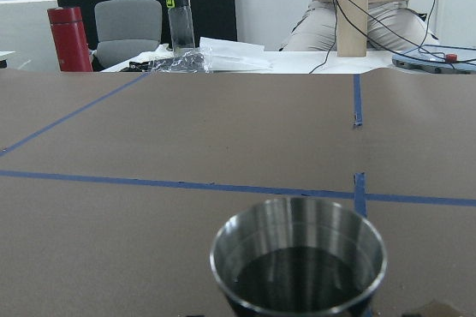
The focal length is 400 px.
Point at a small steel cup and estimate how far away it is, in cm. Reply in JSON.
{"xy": [289, 257], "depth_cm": 13.1}
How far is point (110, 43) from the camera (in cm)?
244.7
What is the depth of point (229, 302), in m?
0.102
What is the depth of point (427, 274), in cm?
25.4
